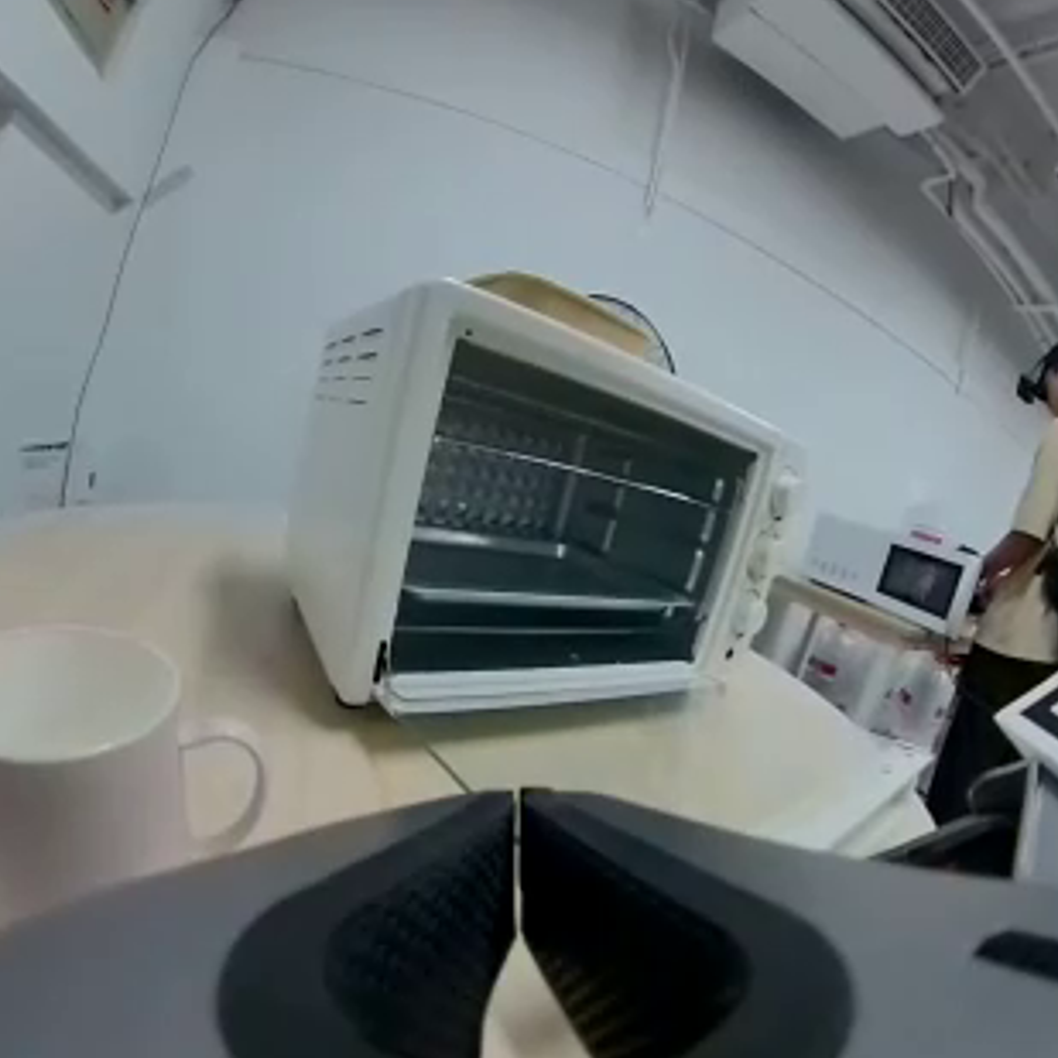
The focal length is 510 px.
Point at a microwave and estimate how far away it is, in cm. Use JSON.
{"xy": [525, 515], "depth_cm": 62.7}
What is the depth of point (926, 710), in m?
2.145
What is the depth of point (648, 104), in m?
1.649
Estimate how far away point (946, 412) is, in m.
2.589
